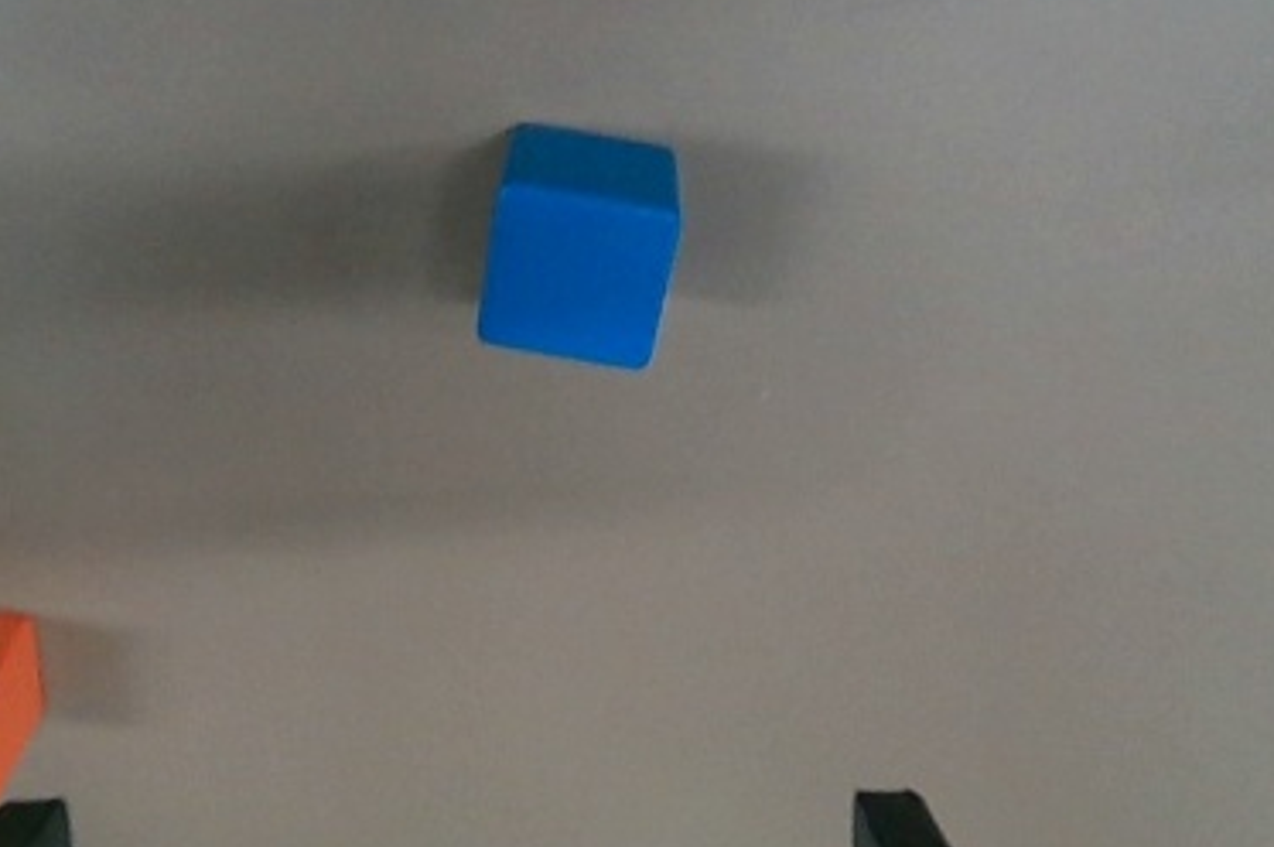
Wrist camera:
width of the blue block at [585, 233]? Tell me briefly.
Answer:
My estimate is 1.9 inches.
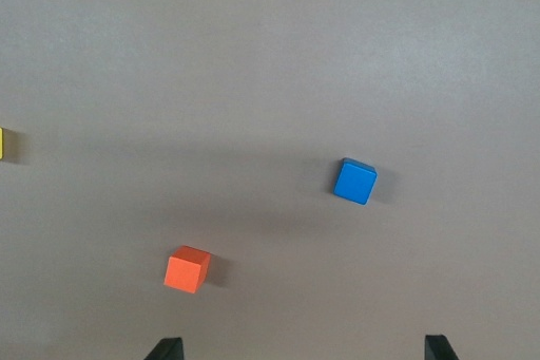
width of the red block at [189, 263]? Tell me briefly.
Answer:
My estimate is 2.2 inches.
